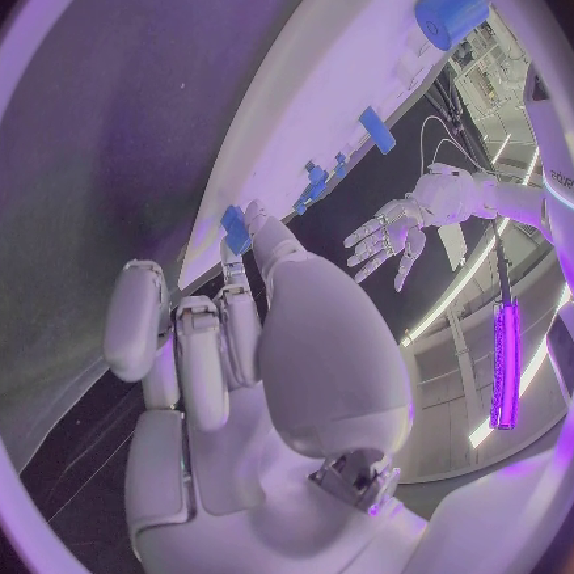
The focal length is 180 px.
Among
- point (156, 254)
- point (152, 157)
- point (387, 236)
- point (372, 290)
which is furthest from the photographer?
point (372, 290)

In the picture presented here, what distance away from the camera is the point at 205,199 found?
0.285ft

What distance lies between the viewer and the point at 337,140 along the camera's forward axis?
0.14 metres

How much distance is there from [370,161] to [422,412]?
101.32 inches

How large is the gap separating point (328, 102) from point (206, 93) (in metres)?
0.06

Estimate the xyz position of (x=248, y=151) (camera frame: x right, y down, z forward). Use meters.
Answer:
(-0.018, -0.050, 0.071)

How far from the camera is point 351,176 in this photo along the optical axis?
0.75 meters

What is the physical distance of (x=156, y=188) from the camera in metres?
0.06

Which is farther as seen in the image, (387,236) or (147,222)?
(387,236)

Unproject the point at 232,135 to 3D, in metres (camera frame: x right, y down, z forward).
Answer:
(-0.024, -0.055, 0.066)

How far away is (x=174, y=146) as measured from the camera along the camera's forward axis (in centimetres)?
5.0

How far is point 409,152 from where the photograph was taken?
23.73 inches

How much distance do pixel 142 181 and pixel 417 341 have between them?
366.3 centimetres

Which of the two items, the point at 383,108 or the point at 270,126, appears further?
the point at 383,108

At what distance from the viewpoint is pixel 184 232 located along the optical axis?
10.2cm

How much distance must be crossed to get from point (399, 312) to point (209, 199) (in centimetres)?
136.7

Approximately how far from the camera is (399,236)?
32.5 cm

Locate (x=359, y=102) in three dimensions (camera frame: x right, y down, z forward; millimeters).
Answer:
(55, -107, 95)

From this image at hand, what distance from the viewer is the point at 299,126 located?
0.249 feet

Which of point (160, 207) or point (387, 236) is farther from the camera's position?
point (387, 236)

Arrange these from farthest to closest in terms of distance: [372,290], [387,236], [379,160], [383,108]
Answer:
[372,290] > [379,160] > [387,236] > [383,108]

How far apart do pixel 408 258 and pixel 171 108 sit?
0.38 m

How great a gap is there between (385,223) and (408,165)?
56.5cm
